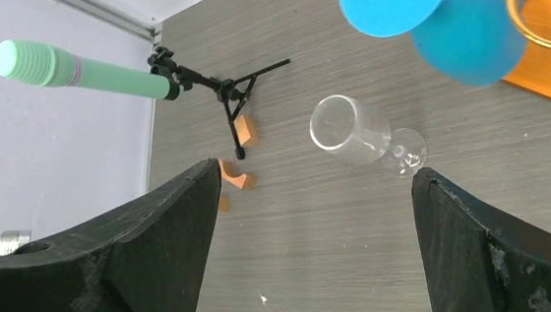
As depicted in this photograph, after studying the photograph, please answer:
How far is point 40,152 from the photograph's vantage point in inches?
33.63

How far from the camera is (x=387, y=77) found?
603mm

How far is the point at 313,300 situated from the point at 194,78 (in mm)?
376

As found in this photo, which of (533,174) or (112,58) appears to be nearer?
(533,174)

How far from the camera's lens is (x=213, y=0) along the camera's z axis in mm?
909

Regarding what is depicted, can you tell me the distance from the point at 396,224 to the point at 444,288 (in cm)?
46.5

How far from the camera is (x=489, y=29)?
0.955 feet

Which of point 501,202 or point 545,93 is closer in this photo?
point 545,93

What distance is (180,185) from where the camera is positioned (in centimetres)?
12.4

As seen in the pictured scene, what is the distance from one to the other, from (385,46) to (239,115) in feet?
0.994

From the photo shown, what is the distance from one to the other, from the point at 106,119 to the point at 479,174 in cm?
78.2

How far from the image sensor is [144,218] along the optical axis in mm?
99

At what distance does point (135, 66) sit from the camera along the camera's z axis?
104.6 cm

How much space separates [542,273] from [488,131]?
49.2cm

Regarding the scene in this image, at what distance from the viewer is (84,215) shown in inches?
34.66

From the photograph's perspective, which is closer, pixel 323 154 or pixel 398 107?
pixel 398 107

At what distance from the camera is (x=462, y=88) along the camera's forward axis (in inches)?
20.71

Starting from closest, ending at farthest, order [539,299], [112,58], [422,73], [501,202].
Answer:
[539,299], [501,202], [422,73], [112,58]

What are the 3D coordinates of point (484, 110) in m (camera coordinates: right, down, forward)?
(0.262, -0.056, 0.504)

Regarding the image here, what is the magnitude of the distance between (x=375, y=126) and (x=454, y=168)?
0.145 meters

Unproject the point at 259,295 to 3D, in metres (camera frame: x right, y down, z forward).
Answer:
(-0.023, 0.217, 0.686)

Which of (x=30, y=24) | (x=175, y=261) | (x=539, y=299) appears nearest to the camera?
(x=539, y=299)

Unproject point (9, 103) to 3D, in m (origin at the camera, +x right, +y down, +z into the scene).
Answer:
(-0.483, -0.097, 0.824)
